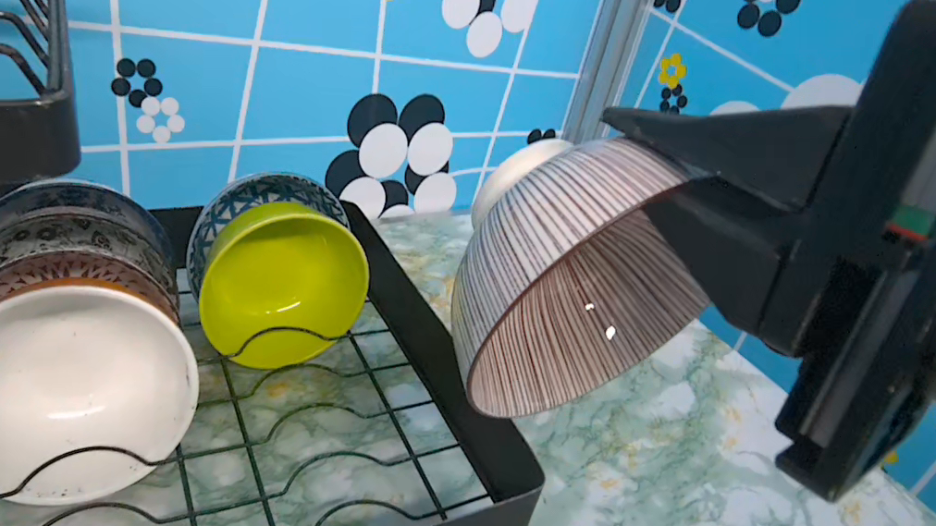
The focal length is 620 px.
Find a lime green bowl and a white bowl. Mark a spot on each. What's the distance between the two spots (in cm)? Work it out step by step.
Lime green bowl: pixel (280, 289), depth ≈ 44.4 cm
White bowl: pixel (58, 386), depth ≈ 34.0 cm
Difference in the image plane ≈ 11.6 cm
Depth difference = 44.4 - 34.0 = 10.4 cm
Straight-line distance = √(difference in the image plane² + depth difference²) = √(11.6² + 10.4²) = 15.6 cm
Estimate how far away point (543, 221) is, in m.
0.18
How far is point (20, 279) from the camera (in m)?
0.30
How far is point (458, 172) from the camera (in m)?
0.70
